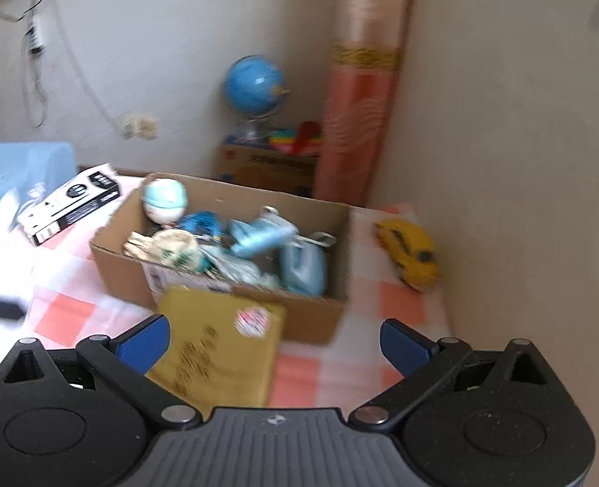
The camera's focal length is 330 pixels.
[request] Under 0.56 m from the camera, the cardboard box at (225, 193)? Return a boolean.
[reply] True
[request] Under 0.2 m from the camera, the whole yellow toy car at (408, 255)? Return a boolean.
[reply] False
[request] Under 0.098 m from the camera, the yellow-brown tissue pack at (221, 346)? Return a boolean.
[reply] False
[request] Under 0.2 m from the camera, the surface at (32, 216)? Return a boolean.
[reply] False
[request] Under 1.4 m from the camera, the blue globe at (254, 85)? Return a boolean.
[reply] True
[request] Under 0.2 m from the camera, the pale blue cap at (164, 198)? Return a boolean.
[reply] False
